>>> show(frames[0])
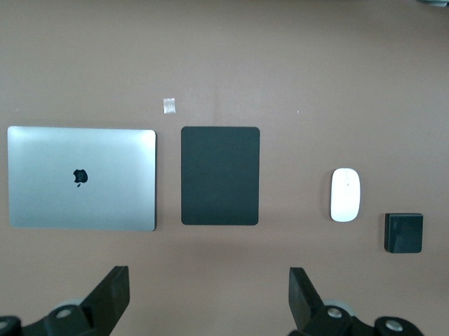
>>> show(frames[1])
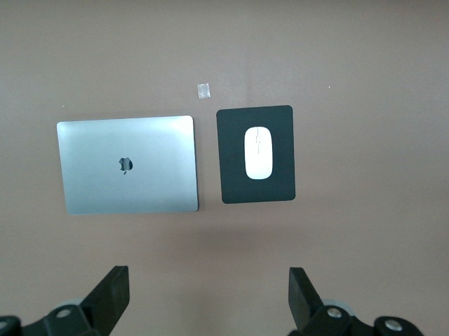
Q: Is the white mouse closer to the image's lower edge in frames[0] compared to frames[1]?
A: Yes
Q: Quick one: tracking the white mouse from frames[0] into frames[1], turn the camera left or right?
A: Left
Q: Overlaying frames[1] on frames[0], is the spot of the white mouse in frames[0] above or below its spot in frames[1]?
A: Below
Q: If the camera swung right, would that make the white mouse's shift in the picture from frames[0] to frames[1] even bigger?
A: Yes
